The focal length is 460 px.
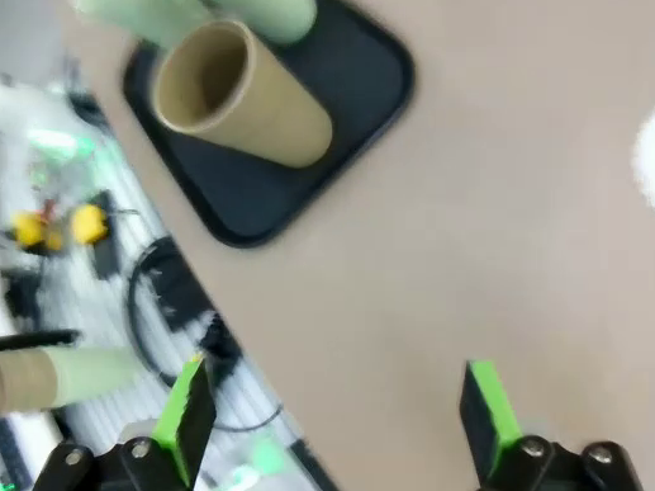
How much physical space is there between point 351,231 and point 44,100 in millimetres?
665

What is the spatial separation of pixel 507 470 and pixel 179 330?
24.45 inches

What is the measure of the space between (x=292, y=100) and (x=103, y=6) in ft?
0.71

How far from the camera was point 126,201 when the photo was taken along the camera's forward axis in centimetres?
72.4

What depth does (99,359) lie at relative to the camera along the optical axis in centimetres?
62.6

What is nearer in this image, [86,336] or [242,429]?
[242,429]

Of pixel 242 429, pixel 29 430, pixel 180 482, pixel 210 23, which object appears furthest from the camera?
pixel 29 430

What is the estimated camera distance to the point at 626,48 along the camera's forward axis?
12.63 inches

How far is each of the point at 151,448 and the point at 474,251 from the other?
32.0 cm

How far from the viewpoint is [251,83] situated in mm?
275

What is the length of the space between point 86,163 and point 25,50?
2.35 meters

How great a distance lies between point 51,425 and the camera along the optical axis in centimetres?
69.5

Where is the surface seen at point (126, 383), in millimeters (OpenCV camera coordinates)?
(-332, 227, 687)

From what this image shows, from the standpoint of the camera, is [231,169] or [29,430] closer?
[231,169]

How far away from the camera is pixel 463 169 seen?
37.6 cm

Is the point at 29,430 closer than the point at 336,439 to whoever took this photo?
No

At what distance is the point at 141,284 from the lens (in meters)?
0.69

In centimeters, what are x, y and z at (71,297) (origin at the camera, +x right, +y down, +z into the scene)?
(-47.5, 9.6, 76.2)

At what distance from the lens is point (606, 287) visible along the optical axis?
32.4cm

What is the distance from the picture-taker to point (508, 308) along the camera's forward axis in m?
0.35

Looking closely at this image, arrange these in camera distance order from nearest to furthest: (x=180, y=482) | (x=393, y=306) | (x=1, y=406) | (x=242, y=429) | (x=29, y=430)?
(x=180, y=482), (x=393, y=306), (x=1, y=406), (x=242, y=429), (x=29, y=430)

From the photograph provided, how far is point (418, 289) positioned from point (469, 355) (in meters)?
0.07

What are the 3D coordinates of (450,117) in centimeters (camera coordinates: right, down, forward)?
(10.7, -11.2, 38.2)
